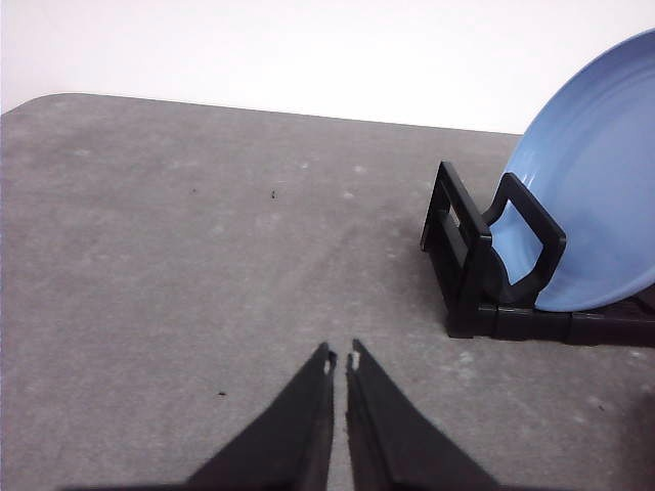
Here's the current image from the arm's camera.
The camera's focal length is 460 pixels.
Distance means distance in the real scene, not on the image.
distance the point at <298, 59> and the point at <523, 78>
0.334 m

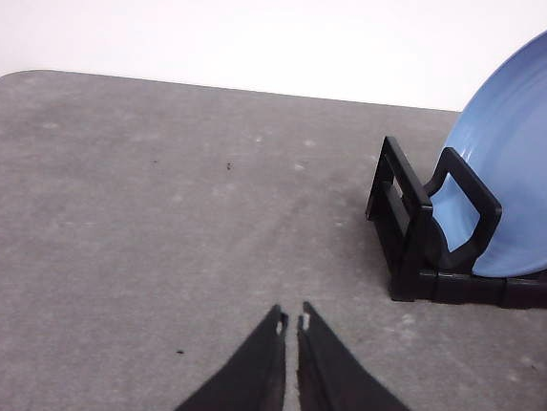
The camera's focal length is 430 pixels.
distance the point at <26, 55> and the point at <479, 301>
0.737 m

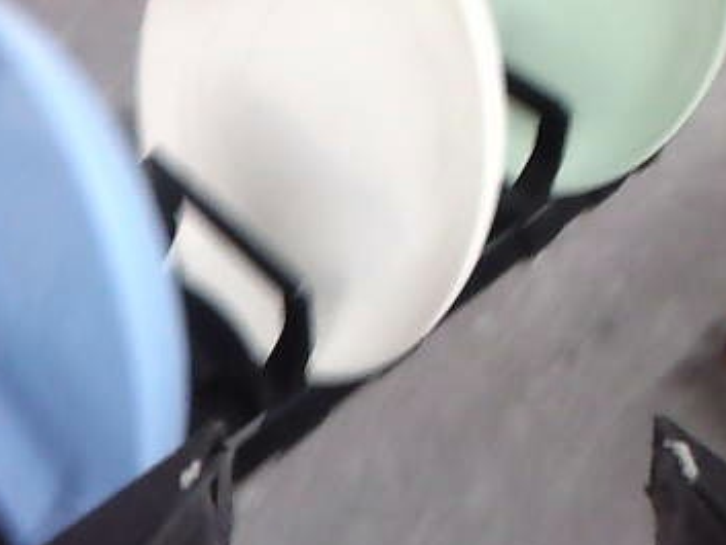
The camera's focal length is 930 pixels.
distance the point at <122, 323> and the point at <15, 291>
0.127 m

